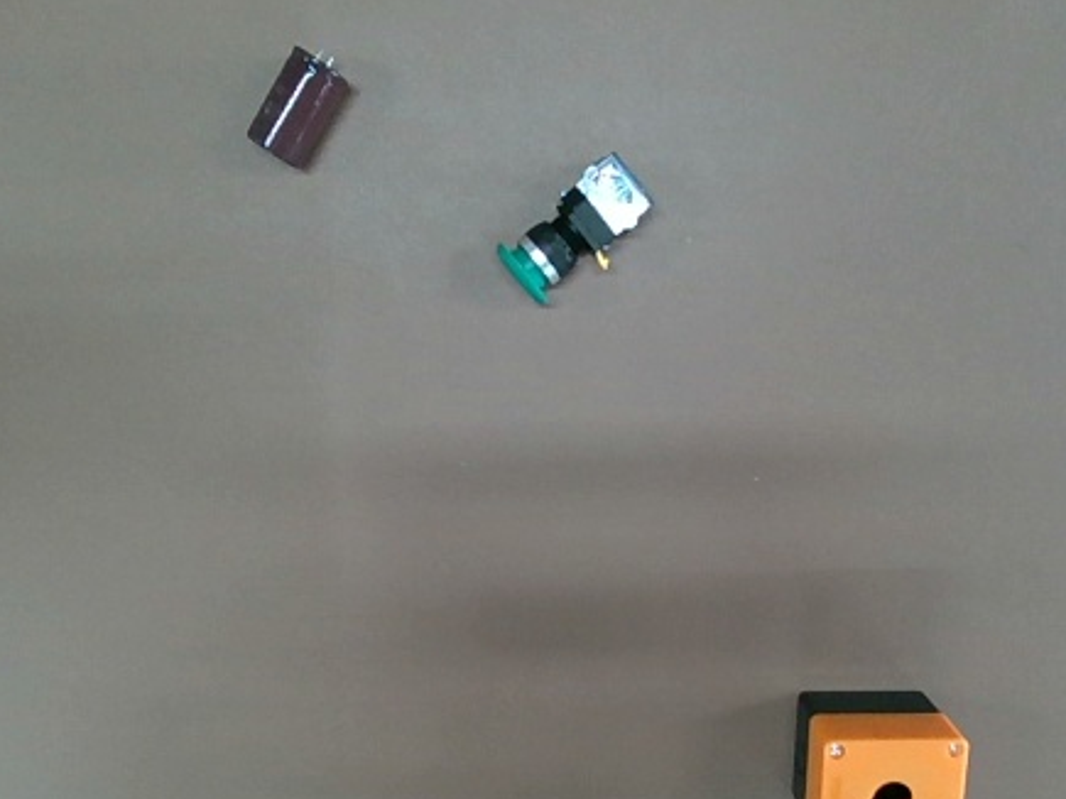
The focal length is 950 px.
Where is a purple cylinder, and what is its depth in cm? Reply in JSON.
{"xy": [300, 109], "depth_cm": 46.9}
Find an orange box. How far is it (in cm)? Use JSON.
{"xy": [878, 758], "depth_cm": 50.4}
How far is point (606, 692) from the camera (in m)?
0.563
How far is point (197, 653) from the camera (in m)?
0.560
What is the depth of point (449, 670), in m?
0.561
